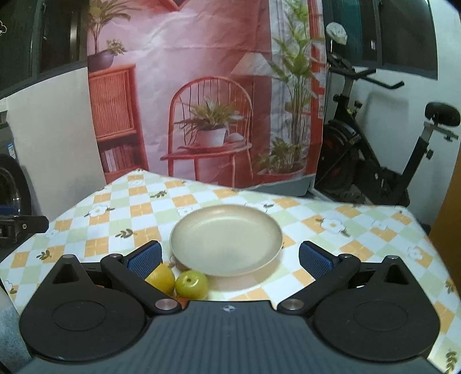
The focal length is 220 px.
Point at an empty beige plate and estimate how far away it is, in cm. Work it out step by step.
Pixel: (226, 244)
Edge pixels: (169, 240), (282, 240)
Span in the image = 282 - 169 = 113 px
Real span ≈ 19.5 cm
Distance = focal length * real span / span in the image = 220 * 19.5 / 113 = 38.0 cm
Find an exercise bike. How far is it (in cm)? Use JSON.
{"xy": [374, 167], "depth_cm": 89.7}
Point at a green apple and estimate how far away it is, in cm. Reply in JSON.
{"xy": [192, 285], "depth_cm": 25.6}
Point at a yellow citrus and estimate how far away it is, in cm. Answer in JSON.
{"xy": [161, 278], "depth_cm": 25.4}
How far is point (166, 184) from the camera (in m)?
0.617
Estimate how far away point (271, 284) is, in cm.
29.8
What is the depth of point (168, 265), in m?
0.334
